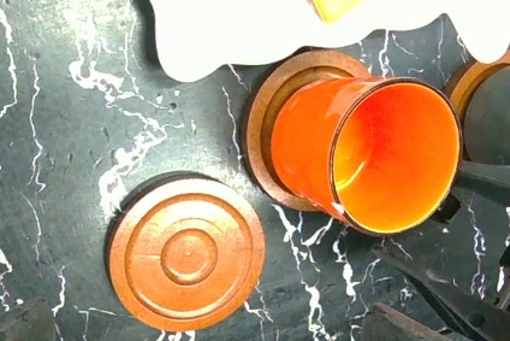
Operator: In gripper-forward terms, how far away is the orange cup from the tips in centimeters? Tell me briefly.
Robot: Roughly 20.0 centimeters.
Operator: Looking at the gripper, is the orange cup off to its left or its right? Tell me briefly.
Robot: Right, I think.
